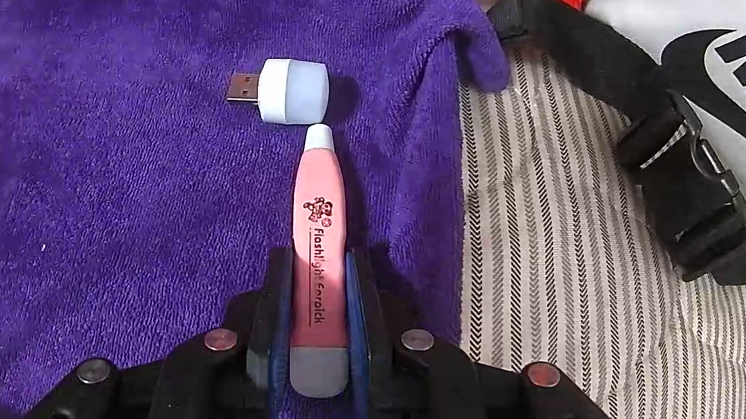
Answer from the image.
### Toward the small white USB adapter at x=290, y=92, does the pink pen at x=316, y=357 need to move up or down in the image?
Up

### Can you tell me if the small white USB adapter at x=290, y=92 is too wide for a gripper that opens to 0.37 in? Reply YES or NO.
YES

